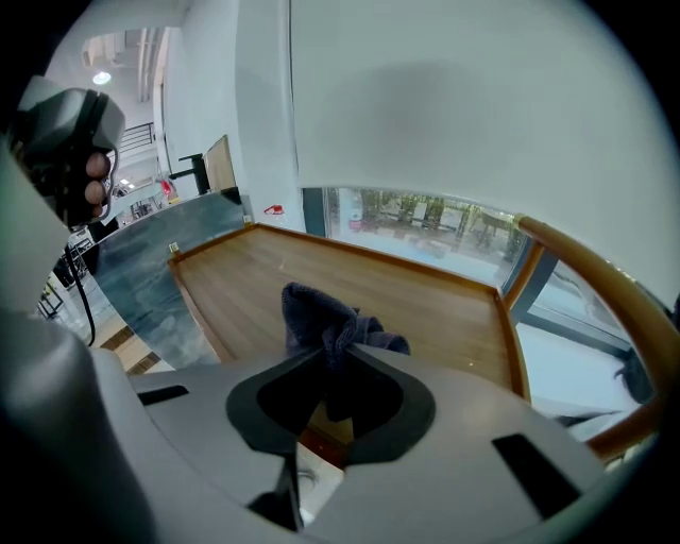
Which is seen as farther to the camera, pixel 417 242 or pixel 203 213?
pixel 417 242

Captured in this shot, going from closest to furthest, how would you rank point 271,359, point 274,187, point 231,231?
point 271,359 → point 231,231 → point 274,187

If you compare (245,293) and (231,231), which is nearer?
(245,293)

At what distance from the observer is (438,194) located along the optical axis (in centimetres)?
35.8

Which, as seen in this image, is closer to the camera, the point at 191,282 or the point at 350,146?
the point at 191,282

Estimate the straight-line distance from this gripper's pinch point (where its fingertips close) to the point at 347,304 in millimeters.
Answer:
109

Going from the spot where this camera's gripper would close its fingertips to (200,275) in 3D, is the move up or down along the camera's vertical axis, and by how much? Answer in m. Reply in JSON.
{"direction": "up", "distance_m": 0.038}

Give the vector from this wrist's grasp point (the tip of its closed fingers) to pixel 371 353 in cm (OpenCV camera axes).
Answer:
(2.5, -0.3, -1.9)

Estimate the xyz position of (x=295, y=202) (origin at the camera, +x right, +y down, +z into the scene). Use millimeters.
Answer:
(-196, -289, 663)

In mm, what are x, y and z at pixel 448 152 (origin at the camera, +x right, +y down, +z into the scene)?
(262, -280, 294)

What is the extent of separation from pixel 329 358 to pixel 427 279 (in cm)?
22.4

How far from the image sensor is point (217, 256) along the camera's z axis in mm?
325

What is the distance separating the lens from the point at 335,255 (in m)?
0.324

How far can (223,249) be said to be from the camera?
358 mm

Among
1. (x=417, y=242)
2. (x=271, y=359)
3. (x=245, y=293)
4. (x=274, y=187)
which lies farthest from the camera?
(x=417, y=242)

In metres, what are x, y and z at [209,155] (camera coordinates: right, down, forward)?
(-0.599, -0.517, 0.522)

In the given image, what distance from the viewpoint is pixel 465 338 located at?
15.6 centimetres

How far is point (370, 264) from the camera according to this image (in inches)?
11.68

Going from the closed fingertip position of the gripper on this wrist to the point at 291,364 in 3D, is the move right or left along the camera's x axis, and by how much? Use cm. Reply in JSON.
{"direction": "left", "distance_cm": 1.8}

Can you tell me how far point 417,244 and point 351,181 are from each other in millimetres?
558

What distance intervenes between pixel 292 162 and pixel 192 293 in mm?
600

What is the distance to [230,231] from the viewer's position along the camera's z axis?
1.525 ft

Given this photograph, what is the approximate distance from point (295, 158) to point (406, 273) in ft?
2.009

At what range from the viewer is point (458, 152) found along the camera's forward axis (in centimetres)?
28.1

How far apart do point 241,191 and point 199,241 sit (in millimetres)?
234

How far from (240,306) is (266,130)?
23.66 inches

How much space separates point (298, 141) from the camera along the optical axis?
20.13 inches
